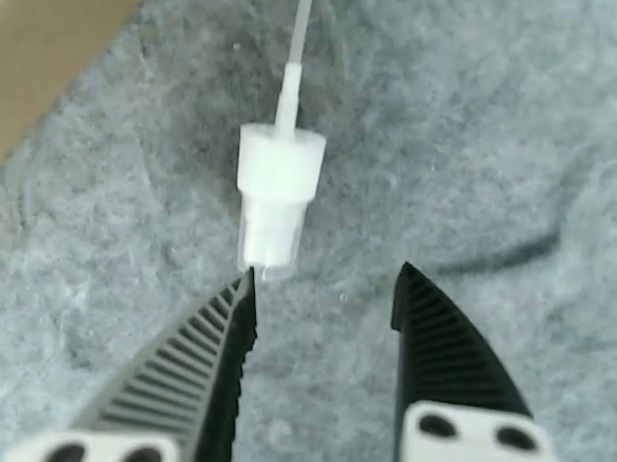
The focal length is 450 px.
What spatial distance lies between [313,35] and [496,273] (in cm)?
9.1

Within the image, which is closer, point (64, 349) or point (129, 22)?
point (129, 22)

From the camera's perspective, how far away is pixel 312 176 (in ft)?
0.407

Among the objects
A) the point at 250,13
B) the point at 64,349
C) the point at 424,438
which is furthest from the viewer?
the point at 64,349

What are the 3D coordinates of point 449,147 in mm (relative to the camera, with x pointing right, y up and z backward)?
(41, 24, -133)

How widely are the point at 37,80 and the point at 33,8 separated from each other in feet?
0.093

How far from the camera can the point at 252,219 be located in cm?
13.0

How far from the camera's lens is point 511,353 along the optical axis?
0.153 m

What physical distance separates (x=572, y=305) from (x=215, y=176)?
121 millimetres

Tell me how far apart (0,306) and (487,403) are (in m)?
0.155

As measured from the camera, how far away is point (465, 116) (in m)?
0.130

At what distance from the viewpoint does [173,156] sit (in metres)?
0.135

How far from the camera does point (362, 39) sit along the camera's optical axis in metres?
0.123

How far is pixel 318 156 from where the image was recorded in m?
0.125

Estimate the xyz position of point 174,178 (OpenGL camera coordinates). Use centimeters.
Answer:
(-4.1, 1.6, -13.7)

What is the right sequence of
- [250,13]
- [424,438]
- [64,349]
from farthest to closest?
[64,349] → [250,13] → [424,438]

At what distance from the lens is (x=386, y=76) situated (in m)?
0.127

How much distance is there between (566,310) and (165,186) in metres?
0.133

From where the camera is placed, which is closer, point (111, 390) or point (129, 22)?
point (111, 390)

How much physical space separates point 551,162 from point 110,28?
0.425 ft

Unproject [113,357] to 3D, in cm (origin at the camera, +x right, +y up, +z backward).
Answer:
(-6.8, -4.4, -15.8)

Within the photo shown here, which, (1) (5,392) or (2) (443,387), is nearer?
(2) (443,387)

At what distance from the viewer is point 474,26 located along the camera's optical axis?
122mm
